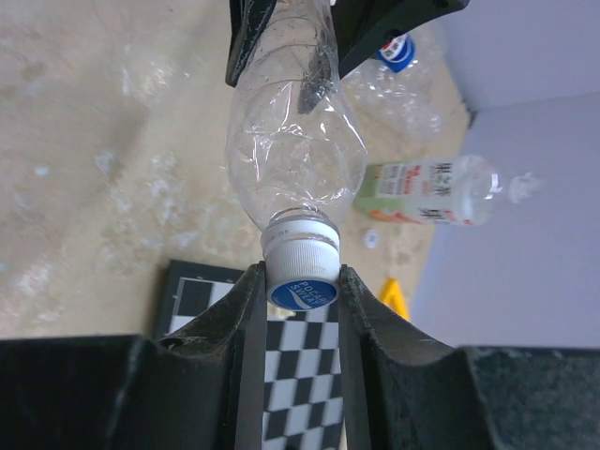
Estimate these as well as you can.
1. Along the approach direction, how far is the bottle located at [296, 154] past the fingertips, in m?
Roughly 0.040 m.
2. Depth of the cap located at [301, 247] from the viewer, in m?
Maybe 0.134 m.
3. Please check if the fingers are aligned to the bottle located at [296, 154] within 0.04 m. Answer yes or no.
yes
